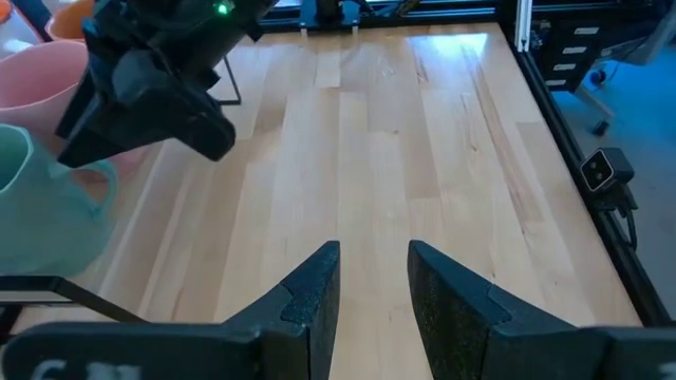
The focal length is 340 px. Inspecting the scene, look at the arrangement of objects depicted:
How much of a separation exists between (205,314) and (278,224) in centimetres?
14.0

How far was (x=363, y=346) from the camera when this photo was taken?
36.9 centimetres

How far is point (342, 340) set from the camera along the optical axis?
14.75 inches

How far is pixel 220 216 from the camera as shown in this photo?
0.475 metres

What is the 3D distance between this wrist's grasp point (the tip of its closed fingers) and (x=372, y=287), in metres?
0.313

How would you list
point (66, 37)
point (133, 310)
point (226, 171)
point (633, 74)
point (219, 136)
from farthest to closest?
point (633, 74) > point (226, 171) > point (133, 310) > point (66, 37) > point (219, 136)

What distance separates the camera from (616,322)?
37.3 cm

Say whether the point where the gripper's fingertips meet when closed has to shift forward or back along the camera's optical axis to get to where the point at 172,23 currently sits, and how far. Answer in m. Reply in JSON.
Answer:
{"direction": "forward", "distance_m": 0.080}

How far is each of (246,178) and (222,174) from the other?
40 mm

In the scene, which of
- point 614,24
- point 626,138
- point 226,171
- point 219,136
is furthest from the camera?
point 626,138

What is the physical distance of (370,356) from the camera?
0.363 metres

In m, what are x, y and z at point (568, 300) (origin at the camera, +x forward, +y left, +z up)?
(0.389, -0.262, -0.123)

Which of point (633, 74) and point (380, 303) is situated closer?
point (380, 303)

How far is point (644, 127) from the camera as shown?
1.744m

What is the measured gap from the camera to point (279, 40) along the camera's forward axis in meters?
0.728

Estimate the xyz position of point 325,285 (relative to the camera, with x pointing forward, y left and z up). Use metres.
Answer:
(0.074, 0.003, -0.020)

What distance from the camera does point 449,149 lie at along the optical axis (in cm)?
52.9

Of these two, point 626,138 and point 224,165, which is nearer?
point 224,165

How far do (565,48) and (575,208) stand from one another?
50.7cm

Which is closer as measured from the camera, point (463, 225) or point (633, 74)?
point (463, 225)

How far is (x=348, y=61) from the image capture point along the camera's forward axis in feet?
2.204

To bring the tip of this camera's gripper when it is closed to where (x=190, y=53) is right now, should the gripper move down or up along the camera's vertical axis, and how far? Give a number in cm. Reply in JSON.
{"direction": "up", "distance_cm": 10.2}

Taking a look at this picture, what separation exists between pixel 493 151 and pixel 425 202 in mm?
148

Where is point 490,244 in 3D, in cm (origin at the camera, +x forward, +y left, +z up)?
(43.3, -19.0, -6.4)

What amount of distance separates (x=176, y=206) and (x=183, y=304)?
0.489 feet

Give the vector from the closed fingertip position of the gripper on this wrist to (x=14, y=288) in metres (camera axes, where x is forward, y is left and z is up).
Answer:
(0.120, 0.232, -0.045)

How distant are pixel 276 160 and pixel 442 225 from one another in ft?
0.864
